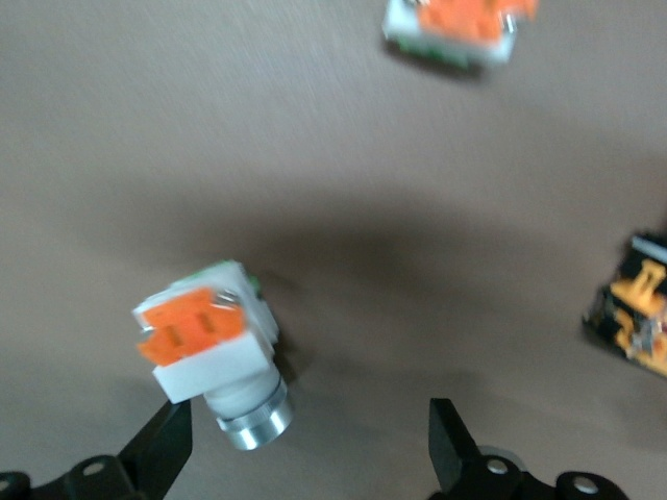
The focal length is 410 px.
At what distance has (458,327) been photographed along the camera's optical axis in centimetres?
16.4

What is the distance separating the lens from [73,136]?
5.44 inches

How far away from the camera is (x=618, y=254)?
15.8 centimetres

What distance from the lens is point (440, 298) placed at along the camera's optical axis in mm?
160

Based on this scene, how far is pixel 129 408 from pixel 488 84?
0.189 metres

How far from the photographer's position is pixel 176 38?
0.131 metres

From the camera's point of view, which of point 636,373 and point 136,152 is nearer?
point 136,152

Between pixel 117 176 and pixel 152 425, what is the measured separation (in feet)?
0.281

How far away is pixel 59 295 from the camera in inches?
6.06

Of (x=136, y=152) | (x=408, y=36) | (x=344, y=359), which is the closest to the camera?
(x=408, y=36)

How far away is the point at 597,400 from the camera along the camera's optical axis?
177mm

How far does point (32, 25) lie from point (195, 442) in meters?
0.166

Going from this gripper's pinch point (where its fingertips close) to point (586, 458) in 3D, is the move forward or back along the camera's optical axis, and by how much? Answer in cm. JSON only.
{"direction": "forward", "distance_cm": 2.2}

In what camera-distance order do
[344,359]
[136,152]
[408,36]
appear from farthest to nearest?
[344,359], [136,152], [408,36]

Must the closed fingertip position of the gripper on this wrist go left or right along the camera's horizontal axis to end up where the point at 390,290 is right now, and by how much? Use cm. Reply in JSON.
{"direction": "right", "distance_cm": 3.1}

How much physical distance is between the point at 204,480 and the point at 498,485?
0.453 feet

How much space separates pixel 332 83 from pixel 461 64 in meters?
0.044

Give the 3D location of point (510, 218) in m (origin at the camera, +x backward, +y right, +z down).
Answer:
(-0.152, 0.066, -0.014)

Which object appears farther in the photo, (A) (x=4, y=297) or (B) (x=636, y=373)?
(B) (x=636, y=373)

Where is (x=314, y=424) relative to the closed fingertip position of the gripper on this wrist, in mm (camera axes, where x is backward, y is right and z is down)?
(-10, 1, 11)

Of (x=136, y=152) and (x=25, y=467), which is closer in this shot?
(x=136, y=152)

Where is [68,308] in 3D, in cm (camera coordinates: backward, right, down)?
(-15.6, -10.4, 2.1)

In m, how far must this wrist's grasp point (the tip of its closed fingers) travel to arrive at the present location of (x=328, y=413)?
0.013

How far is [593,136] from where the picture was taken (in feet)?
0.475

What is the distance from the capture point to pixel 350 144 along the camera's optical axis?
0.467ft

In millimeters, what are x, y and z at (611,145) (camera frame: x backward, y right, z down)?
(-146, 100, -40)

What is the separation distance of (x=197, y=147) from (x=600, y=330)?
0.546 ft
